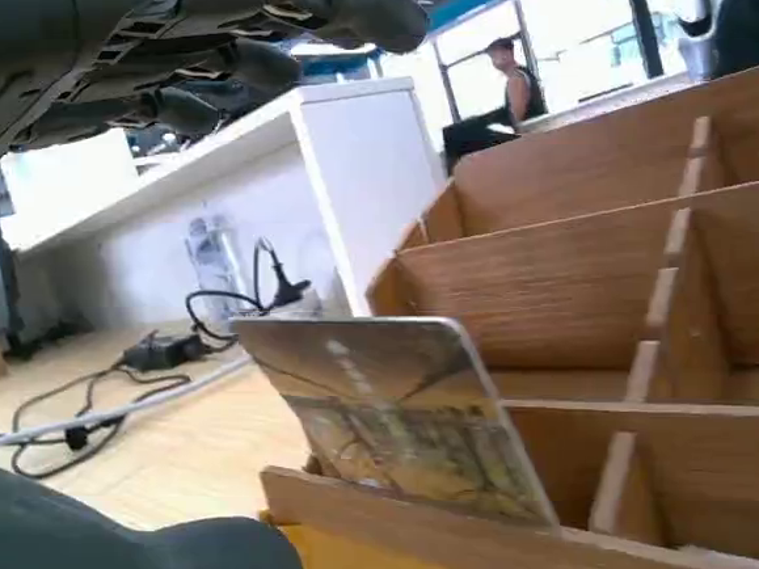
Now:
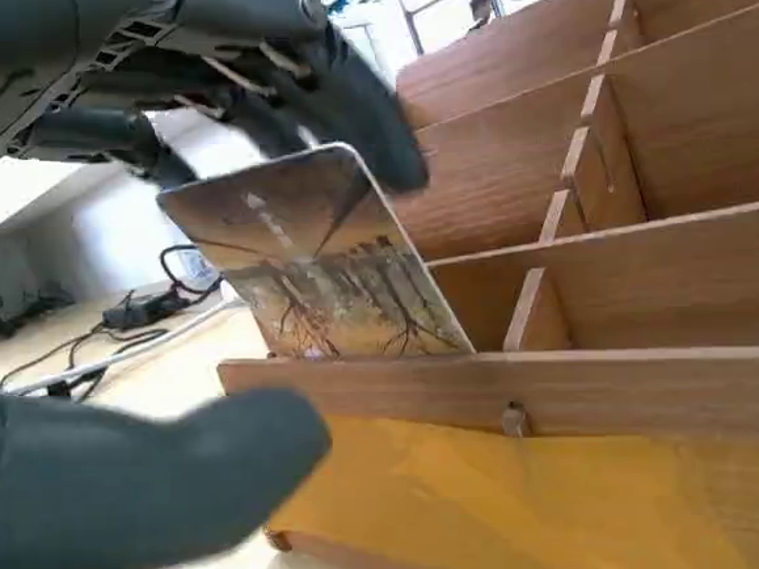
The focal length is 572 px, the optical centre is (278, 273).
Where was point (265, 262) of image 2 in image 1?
[335, 399]
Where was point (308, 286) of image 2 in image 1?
[379, 428]
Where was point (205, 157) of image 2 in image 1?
[238, 203]
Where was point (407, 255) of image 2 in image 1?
[497, 428]
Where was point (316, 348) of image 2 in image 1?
[374, 480]
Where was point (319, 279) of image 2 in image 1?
[392, 425]
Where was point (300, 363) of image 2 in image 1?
[353, 490]
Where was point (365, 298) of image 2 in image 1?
[440, 452]
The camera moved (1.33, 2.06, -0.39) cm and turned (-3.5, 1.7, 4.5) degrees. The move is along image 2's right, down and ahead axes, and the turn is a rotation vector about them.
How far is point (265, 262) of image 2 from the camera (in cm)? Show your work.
In image 1: (335, 399)
Lens distortion: small
With the camera's turn undone = (335, 399) rotated by (3.5, -1.7, -4.5) degrees = (326, 358)
Parallax in y = 358 - 262 = 96 px
Pixels from centre = 358 - 273 = 85 px
Depth = (focal length · move down - pixels from centre · move ahead) / parallax = (572 · 2.06 - 85 · (-0.39)) / 96 = (1178.32 - (-33.15)) / 96 = 1211.47 / 96 = 12.6 cm
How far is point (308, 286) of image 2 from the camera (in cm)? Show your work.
In image 1: (379, 428)
Lens distortion: small
With the camera's turn undone = (379, 428) rotated by (3.5, -1.7, -4.5) degrees = (371, 383)
Parallax in y = 383 - 286 = 97 px
Pixels from centre = 383 - 273 = 110 px
Depth = (focal length · move down - pixels from centre · move ahead) / parallax = (572 · 2.06 - 110 · (-0.39)) / 97 = (1178.32 - (-42.9)) / 97 = 1221.22 / 97 = 12.6 cm
